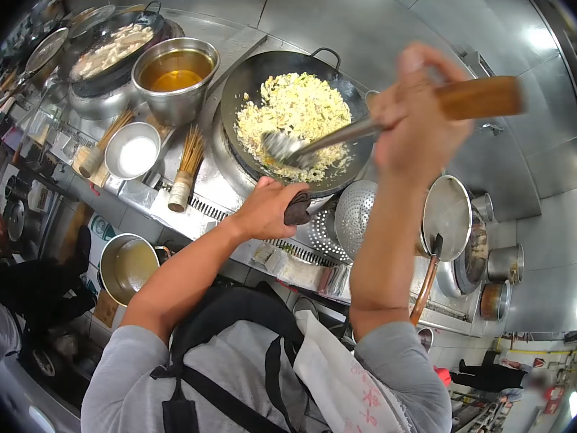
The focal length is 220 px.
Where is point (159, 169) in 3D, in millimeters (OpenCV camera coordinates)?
(-412, -153, 614)

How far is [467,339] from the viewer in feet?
5.962

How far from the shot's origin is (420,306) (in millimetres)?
536

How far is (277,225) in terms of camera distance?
1.314ft

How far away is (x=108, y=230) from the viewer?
1110mm

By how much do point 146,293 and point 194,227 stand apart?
1.026 ft

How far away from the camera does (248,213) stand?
0.390 m

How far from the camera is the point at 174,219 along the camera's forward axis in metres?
0.549

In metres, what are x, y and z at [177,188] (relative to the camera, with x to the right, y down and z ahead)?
(-0.288, -0.073, 0.524)

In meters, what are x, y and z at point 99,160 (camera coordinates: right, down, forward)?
(-0.561, -0.170, 0.464)

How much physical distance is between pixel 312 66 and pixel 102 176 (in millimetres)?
742

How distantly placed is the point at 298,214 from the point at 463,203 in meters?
0.691

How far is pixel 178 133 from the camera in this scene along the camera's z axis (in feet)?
2.160

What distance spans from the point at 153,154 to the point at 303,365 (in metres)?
0.606

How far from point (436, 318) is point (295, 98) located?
108.0cm

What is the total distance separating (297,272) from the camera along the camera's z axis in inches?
24.30

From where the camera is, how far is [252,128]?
55.0 centimetres
